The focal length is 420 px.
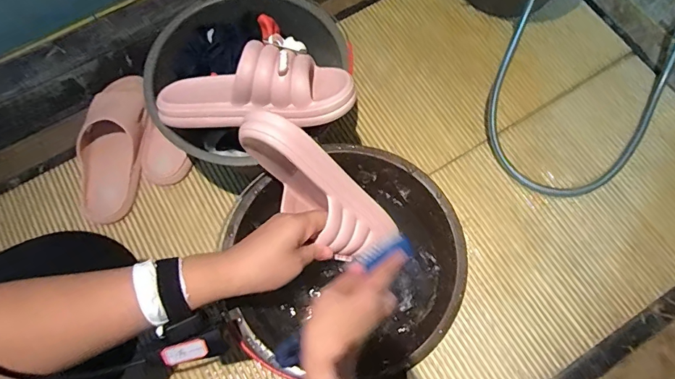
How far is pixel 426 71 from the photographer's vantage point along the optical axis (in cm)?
76.0

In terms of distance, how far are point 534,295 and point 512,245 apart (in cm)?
8.2

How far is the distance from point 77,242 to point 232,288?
20.9 centimetres

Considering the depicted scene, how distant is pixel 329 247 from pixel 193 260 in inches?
5.68

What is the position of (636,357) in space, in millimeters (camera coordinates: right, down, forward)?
(449, 253, 623)

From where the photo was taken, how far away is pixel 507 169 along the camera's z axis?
706 millimetres

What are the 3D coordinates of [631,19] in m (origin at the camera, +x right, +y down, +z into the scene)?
(0.581, -0.337, 0.804)

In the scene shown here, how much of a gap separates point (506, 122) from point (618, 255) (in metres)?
0.277

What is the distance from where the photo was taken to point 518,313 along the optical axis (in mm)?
637

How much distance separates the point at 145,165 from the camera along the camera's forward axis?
0.714 m

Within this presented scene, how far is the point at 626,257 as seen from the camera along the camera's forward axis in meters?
0.654

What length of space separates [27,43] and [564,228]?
3.083 feet

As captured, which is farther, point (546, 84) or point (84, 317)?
point (546, 84)

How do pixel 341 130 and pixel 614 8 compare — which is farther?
pixel 614 8

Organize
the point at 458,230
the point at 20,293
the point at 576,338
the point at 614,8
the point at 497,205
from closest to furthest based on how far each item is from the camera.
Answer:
1. the point at 20,293
2. the point at 458,230
3. the point at 576,338
4. the point at 497,205
5. the point at 614,8

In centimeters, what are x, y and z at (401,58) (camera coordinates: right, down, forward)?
(12.0, -24.6, 77.7)

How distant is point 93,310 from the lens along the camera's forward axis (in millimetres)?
368

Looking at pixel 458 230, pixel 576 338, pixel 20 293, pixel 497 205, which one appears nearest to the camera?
pixel 20 293

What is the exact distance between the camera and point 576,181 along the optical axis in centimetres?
68.9

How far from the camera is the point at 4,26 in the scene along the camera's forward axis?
68.5cm

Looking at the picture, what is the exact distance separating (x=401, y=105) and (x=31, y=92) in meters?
0.620

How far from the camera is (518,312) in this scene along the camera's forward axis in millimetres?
638

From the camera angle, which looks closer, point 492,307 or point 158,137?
point 492,307
